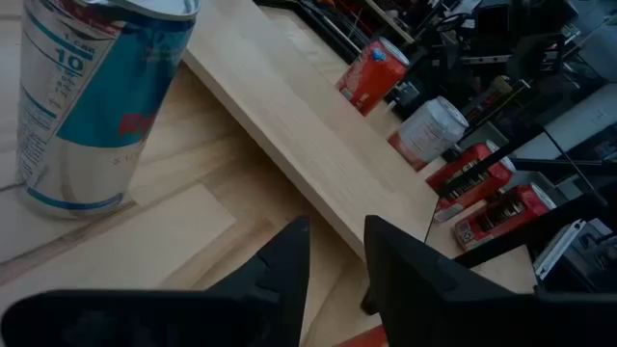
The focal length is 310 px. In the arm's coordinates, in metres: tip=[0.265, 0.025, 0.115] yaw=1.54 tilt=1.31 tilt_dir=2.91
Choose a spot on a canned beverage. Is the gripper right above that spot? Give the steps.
Canned beverage: pixel (378, 70)
Where the gripper would land: (198, 346)
Offset right in the image ≈ 0.098 m
Offset up in the image ≈ 0.327 m
Image right, in the arm's axes = (cos(yaw), sin(yaw)) = (cos(1.54), sin(1.54)) = (0.031, 1.000)
Image up, in the arm's axes = (-sin(yaw), cos(yaw)) = (-1.000, 0.031)
Move = offset right × image right + offset up × image up = 0.098 × (0.031, 1.000) + 0.327 × (-1.000, 0.031) = (-0.324, 0.108) m
Target = tip + move = (0.265, 0.025) + (-0.324, 0.108) = (-0.059, 0.133) m
Distance to move = √((-0.324)² + 0.108²) = 0.342 m
Lined up (within 0.02 m)? 0.342 ≥ 0.02, so no
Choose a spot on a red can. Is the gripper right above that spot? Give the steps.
Red can: pixel (525, 202)
Where the gripper would land: (198, 346)
Offset right in the image ≈ 0.325 m
Offset up in the image ≈ 0.216 m
Image right, in the arm's axes = (cos(yaw), sin(yaw)) = (cos(1.54), sin(1.54)) = (0.031, 1.000)
Image up, in the arm's axes = (-sin(yaw), cos(yaw)) = (-1.000, 0.031)
Move = offset right × image right + offset up × image up = 0.325 × (0.031, 1.000) + 0.216 × (-1.000, 0.031) = (-0.206, 0.332) m
Target = tip + move = (0.265, 0.025) + (-0.206, 0.332) = (0.059, 0.357) m
Distance to move = √((-0.206)² + 0.332²) = 0.391 m
Lined up (within 0.02 m)? 0.391 ≥ 0.02, so no
